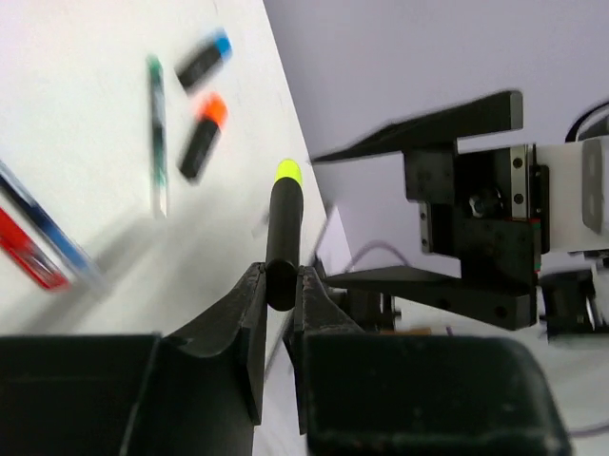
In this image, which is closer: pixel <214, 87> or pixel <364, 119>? Pixel <214, 87>
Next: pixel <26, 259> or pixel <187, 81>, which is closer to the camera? Pixel <26, 259>
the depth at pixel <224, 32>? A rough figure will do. About 47 cm
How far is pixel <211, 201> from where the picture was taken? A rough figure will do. About 41 cm
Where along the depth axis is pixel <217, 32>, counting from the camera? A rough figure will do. About 45 cm
